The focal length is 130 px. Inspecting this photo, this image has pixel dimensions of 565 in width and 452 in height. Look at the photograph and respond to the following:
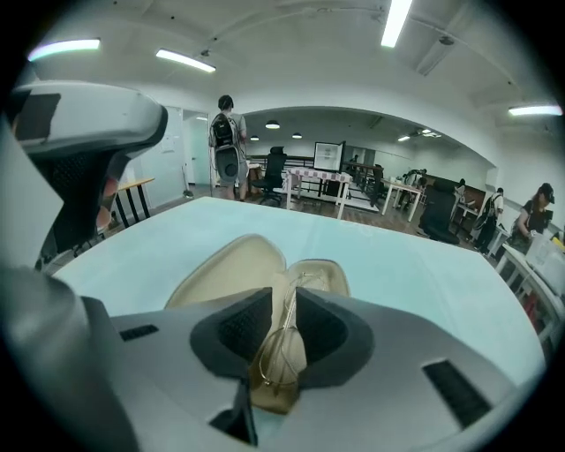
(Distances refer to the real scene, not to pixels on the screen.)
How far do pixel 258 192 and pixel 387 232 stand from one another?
10.559 ft

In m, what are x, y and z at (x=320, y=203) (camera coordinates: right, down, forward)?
(0.838, -0.434, 2.788)

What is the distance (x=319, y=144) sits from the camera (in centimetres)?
197.2

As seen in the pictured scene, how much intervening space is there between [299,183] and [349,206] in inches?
46.62

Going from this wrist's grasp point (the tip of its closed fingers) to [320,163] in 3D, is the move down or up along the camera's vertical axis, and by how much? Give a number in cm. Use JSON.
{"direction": "up", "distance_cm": 107.3}

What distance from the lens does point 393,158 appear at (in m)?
4.04

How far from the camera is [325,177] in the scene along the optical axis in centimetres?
183.7

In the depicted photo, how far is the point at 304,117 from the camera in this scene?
169.29 inches

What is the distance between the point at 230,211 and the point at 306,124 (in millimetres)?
5652

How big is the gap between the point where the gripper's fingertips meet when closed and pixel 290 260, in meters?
0.13

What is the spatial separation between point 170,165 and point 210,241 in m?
3.62

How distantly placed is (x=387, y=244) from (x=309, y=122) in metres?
5.74

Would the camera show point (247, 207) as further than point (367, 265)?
Yes

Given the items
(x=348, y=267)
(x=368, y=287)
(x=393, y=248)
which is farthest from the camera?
(x=393, y=248)

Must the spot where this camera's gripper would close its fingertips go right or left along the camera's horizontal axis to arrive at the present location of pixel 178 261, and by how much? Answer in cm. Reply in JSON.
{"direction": "left", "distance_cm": 18.2}

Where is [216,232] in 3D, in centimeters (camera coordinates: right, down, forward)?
(-15.3, 2.2, 29.8)

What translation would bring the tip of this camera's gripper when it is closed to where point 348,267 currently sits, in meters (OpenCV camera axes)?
(0.127, 0.025, 0.111)

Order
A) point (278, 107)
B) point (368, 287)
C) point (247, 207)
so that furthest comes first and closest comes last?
1. point (278, 107)
2. point (247, 207)
3. point (368, 287)

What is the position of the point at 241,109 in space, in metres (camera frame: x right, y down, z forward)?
(-1.023, -2.934, 2.740)

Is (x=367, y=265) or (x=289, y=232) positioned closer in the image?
(x=367, y=265)

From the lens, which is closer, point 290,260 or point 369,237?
point 290,260

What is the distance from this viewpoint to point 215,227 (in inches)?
12.47

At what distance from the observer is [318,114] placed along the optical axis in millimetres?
4106

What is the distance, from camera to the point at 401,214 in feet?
8.26

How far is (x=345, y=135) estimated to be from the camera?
4.21m

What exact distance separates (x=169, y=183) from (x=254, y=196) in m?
2.16

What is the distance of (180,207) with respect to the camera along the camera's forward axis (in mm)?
422
